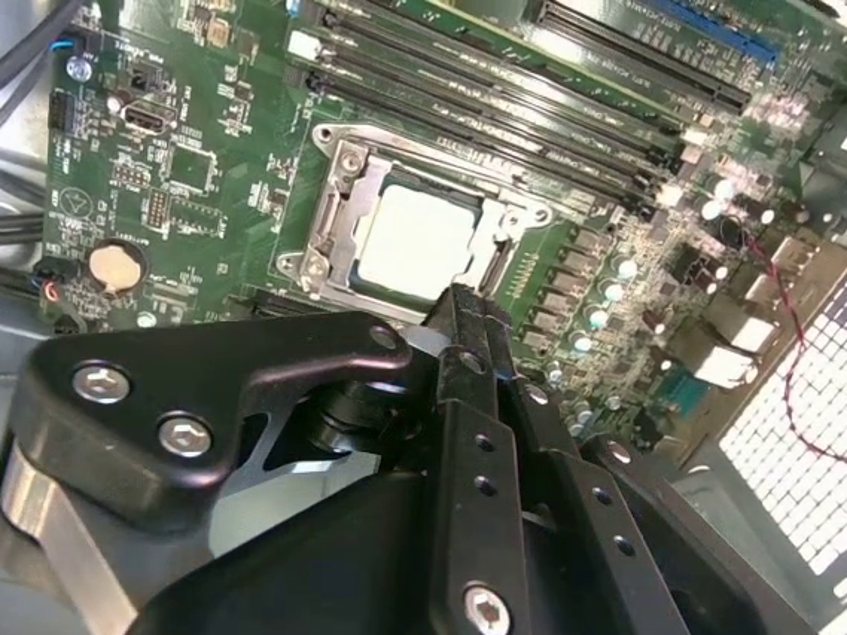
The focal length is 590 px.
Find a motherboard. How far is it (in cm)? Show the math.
Location: (579, 159)
Endpoints: (46, 223), (840, 223)
Size in the image = 840 - 46 = 794 px
True size ≈ 32.6 cm
Depth = focal length · true size / size in the image = 590 · 32.6 / 794 = 24.2 cm
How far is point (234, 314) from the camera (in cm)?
26.3
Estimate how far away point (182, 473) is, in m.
0.066
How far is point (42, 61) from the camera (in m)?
0.180
